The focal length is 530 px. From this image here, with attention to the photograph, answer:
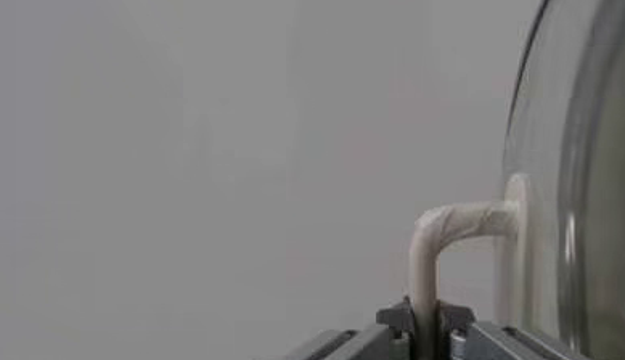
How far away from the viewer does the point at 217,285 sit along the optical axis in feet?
1.658

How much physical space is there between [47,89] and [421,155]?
349 mm

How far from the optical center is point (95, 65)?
1.701 feet

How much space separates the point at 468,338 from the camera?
0.186 m

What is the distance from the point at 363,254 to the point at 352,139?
106mm

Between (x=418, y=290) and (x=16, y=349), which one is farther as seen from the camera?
(x=16, y=349)

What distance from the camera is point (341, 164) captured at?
48.4 centimetres

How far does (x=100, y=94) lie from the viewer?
518 millimetres

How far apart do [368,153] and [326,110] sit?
54mm

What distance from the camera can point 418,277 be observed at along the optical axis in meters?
0.204

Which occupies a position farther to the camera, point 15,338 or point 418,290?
point 15,338

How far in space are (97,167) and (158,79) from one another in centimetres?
9.9

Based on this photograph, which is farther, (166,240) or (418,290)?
(166,240)

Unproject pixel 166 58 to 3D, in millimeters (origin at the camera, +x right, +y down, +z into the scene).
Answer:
(-130, -110, 505)

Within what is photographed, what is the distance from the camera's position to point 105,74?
1.696 ft

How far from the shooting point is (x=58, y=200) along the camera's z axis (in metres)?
0.523

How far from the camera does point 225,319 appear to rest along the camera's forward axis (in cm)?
50.6

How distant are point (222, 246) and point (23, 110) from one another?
22.2cm

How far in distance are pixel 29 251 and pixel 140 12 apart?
24.2 centimetres

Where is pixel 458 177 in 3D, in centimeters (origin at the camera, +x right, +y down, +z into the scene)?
(13.4, -0.2, 46.9)

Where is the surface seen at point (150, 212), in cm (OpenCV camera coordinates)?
(-14.6, 3.1, 51.1)
